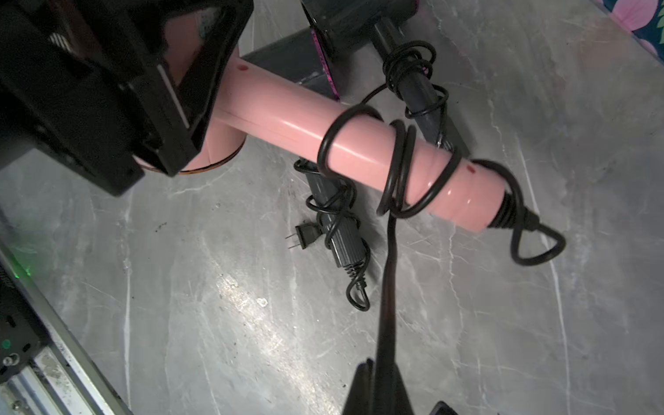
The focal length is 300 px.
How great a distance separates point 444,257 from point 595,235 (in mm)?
168

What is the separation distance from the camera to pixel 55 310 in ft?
1.327

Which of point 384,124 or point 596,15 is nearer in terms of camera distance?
point 384,124

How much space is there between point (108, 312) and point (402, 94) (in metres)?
0.422

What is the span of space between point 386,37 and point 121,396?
485mm

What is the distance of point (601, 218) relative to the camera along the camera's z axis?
11.61 inches

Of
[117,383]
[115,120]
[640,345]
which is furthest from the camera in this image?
[117,383]

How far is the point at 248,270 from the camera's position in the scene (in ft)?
1.196

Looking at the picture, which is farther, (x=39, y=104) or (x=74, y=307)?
(x=74, y=307)

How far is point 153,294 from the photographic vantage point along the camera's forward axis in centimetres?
38.4

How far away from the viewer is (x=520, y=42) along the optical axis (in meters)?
0.331

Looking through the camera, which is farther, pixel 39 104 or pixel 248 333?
pixel 248 333

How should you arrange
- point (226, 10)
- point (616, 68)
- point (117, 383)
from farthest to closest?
point (117, 383), point (616, 68), point (226, 10)

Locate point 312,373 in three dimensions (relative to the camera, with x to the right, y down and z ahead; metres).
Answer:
(-0.019, 0.176, 0.338)

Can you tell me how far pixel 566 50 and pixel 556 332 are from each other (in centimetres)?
30.4

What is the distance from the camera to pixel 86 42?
10.8 cm

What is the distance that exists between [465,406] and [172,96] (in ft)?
1.201

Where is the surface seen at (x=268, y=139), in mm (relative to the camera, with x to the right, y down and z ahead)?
(-34, -35, 170)

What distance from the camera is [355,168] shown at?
0.522 ft

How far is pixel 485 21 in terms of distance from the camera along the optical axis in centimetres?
34.1

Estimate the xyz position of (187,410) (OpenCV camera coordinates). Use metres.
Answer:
(-0.163, 0.218, 0.361)

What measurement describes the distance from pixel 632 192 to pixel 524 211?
0.262 meters

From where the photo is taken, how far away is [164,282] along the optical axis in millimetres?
383
